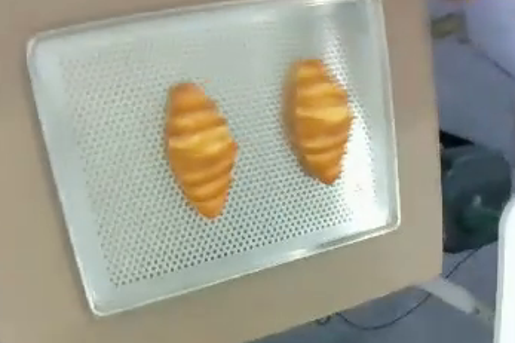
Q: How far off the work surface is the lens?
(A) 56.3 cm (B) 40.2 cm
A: (A) 56.3 cm
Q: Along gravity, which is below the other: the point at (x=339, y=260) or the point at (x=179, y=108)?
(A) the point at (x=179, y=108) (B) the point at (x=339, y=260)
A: (B) the point at (x=339, y=260)
